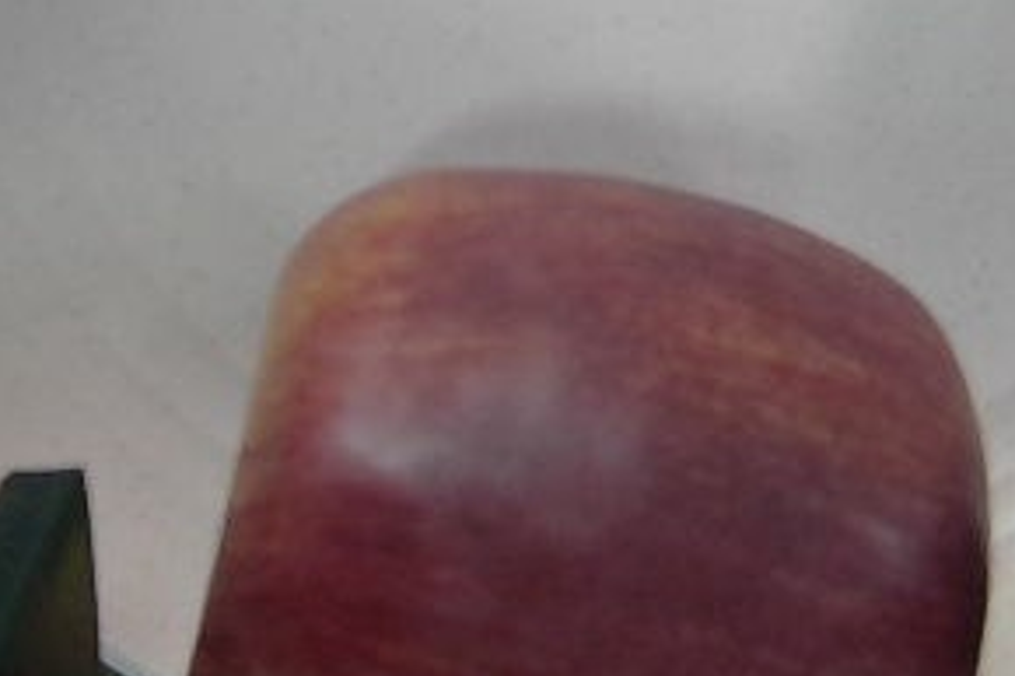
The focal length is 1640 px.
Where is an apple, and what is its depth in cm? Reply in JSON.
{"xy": [593, 548], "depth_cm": 13.0}
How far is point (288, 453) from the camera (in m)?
0.137
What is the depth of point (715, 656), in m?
0.130
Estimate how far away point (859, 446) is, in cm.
13.5
